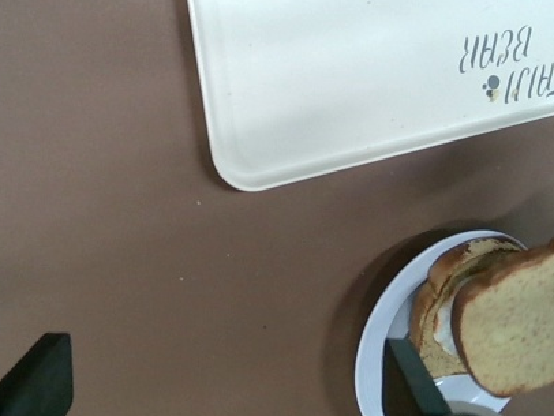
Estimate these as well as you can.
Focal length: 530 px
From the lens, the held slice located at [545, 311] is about 429mm away.
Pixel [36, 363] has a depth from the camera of 132mm.
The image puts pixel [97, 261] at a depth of 375mm.
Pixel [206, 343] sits 430mm from the camera.
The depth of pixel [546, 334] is 435mm.
